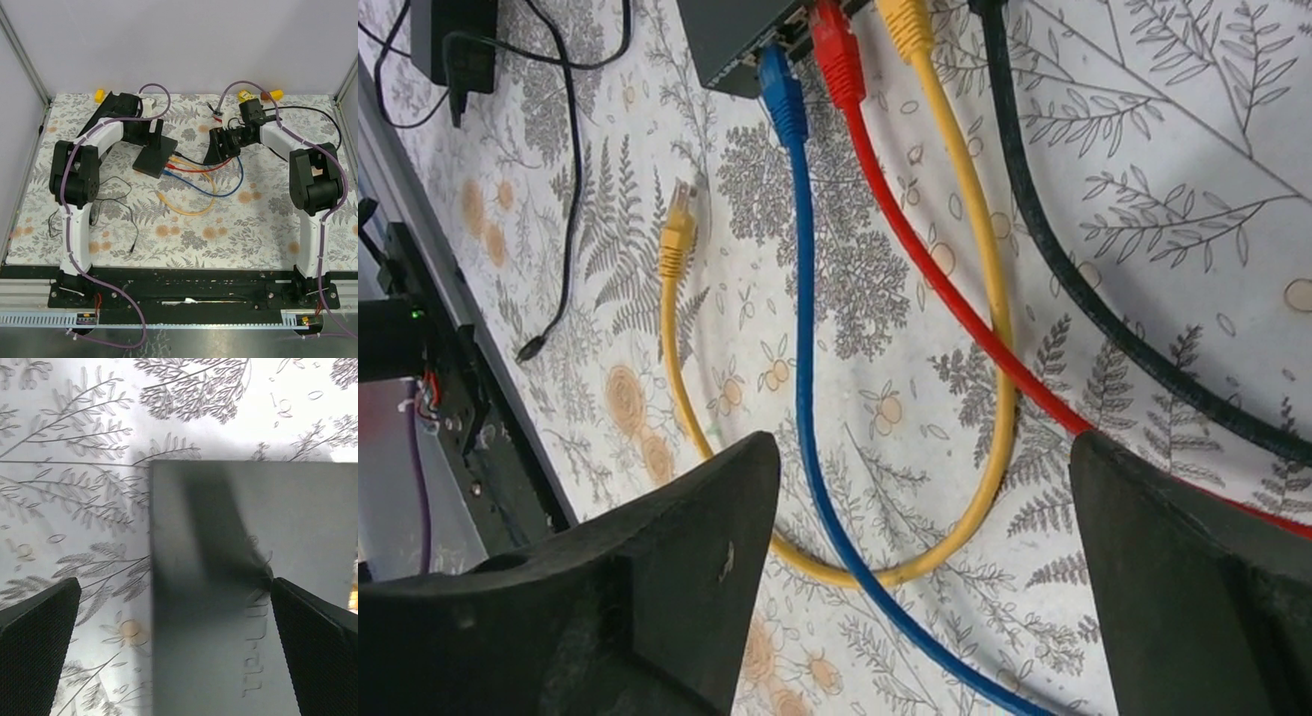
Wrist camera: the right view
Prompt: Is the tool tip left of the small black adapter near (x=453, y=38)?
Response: no

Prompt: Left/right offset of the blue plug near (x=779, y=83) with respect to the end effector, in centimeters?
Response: 5.2 cm to the left

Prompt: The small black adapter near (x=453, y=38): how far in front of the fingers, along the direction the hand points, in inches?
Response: about 11.8 in

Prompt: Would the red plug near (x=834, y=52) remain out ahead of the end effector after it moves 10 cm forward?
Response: yes

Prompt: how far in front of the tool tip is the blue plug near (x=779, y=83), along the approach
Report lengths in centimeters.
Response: about 14.2 cm

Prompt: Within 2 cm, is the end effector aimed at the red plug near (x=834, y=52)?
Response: no

